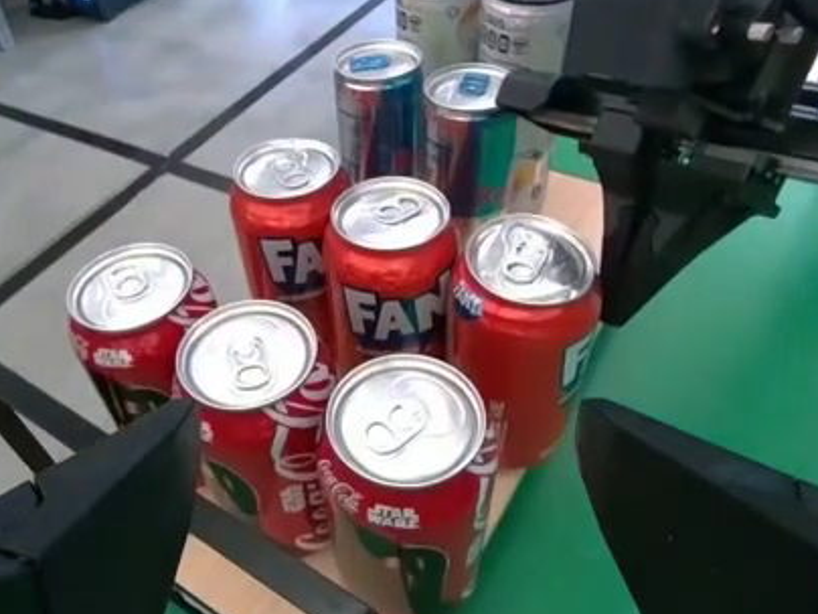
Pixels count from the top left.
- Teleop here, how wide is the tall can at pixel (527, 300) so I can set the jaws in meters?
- I'd put it at 0.060 m.
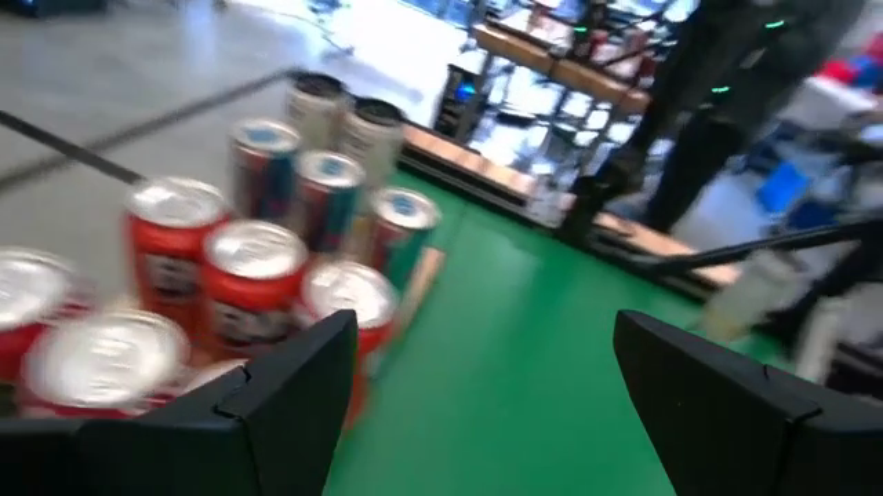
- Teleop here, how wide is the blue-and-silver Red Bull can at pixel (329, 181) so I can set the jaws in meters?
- I'd put it at 0.049 m.
